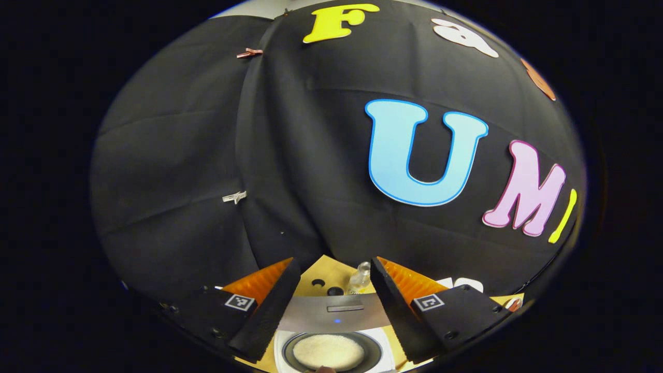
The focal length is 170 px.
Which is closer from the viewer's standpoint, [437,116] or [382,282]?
[382,282]

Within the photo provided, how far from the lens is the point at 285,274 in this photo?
0.115 metres

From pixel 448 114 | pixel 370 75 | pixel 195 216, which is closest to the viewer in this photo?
pixel 448 114

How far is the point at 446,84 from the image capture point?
0.833 ft

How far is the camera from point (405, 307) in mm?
66

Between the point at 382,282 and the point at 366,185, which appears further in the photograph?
the point at 366,185

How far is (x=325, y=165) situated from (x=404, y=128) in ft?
0.801

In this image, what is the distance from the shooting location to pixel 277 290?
9.2 cm

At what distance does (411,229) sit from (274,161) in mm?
502

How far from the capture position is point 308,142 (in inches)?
17.99

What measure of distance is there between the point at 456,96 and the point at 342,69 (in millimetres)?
322

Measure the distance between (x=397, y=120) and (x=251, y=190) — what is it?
0.568 metres

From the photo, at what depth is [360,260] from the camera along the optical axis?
21.24 inches

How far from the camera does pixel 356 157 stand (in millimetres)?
435

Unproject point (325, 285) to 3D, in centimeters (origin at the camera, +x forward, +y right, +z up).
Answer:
(47.5, -2.7, -36.8)

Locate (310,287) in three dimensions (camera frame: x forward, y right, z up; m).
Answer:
(0.454, -0.073, -0.362)

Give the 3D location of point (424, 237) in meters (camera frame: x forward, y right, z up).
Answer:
(0.420, 0.272, -0.160)

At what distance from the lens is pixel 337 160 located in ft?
1.488

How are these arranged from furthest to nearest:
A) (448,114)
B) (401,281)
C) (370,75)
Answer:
(370,75) > (448,114) > (401,281)

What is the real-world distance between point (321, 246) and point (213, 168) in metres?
0.527

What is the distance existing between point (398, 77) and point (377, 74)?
56 millimetres

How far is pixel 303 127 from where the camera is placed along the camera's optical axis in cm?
44.5

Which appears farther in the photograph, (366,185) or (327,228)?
(327,228)
